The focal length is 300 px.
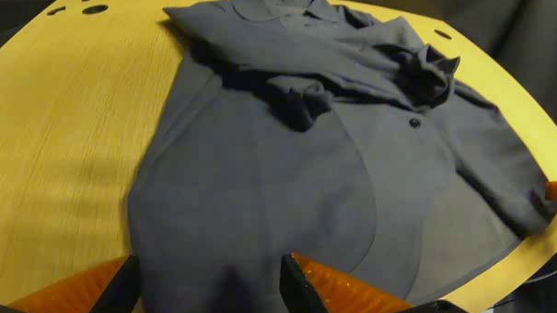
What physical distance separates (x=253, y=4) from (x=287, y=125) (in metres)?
0.377

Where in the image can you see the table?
[20,160]

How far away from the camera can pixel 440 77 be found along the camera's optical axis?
0.282 m

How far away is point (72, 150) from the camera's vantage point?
215 millimetres

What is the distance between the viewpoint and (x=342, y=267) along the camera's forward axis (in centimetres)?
19.0

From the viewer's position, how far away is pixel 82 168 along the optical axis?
20.6 cm

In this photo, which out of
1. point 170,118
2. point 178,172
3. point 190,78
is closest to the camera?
point 178,172

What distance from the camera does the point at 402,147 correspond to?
0.911 feet

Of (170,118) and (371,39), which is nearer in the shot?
(170,118)

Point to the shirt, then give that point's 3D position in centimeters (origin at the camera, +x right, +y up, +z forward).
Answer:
[287,160], at (0.8, -0.4, 24.5)

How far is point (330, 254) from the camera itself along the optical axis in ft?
0.642

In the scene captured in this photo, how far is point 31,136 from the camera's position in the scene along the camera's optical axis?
0.212 metres

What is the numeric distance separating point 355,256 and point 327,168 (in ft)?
0.284

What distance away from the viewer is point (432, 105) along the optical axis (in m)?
0.314

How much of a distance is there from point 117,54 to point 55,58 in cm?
9.8

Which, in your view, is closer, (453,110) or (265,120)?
(265,120)

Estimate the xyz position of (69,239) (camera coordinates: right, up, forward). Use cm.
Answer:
(-14.4, -7.3, 16.4)

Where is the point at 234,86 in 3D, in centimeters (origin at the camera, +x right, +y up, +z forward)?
(-4.5, 8.2, 29.7)

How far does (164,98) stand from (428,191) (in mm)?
281
